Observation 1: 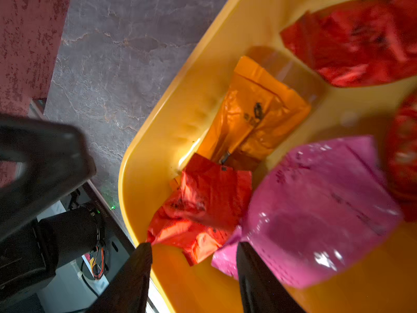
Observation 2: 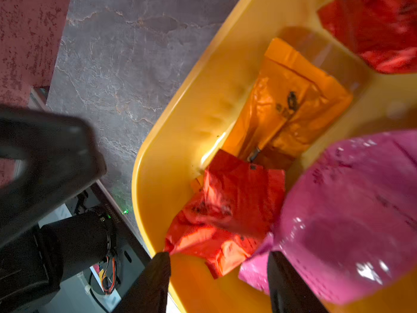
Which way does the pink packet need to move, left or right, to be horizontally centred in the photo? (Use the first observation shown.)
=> left
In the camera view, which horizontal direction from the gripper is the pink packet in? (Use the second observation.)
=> right
